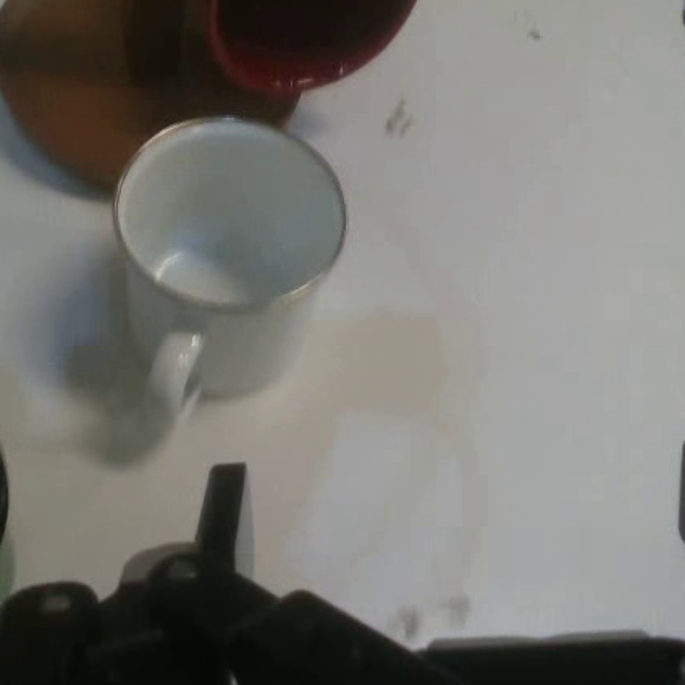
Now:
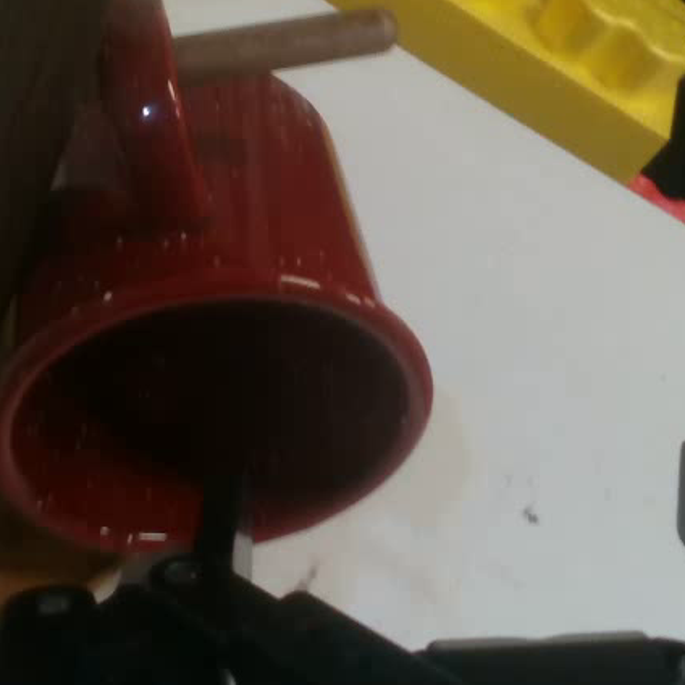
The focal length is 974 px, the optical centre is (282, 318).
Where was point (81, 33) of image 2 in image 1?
out of view
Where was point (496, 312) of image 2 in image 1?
out of view
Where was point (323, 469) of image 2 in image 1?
[381, 10]
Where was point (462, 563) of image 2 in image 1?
[495, 72]
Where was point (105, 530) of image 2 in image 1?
[278, 83]
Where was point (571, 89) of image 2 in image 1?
out of view
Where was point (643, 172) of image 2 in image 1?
out of view
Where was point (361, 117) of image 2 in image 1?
out of view
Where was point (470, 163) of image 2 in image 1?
out of view
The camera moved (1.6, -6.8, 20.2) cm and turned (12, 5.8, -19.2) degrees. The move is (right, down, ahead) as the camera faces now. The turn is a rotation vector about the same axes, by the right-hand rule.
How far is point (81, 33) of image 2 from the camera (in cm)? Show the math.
Same point in image 1: out of view, so can't triangulate
Estimated depth ≈ 17.2 cm
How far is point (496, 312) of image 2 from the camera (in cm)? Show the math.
Same point in image 1: out of view, so can't triangulate
Estimated depth ≈ 41.8 cm
